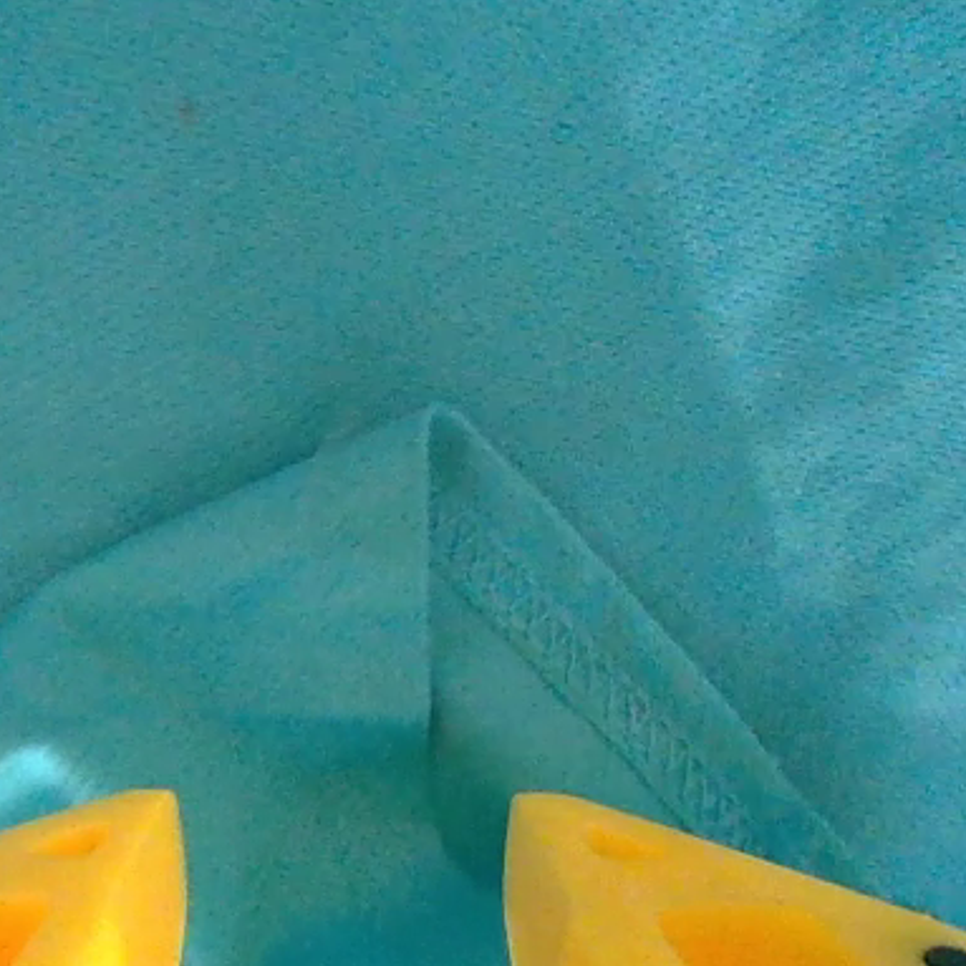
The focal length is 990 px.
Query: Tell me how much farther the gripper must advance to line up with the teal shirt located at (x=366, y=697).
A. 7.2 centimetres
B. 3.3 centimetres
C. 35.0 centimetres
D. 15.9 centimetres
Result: B
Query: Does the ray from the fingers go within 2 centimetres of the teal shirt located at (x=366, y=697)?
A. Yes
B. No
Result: A
